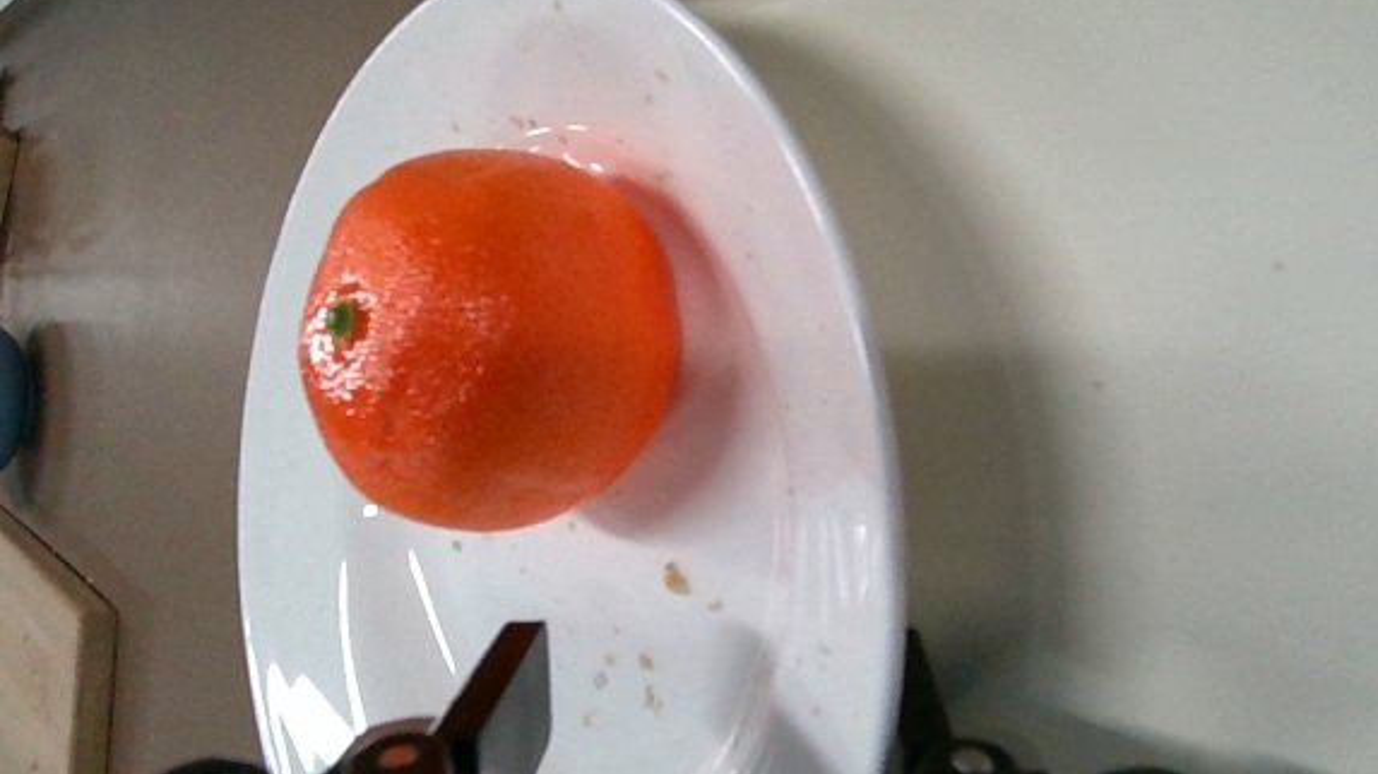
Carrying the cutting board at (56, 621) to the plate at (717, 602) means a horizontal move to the right in the frame.
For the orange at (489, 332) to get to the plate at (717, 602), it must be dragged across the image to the right.
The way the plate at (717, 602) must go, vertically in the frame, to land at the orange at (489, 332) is up.
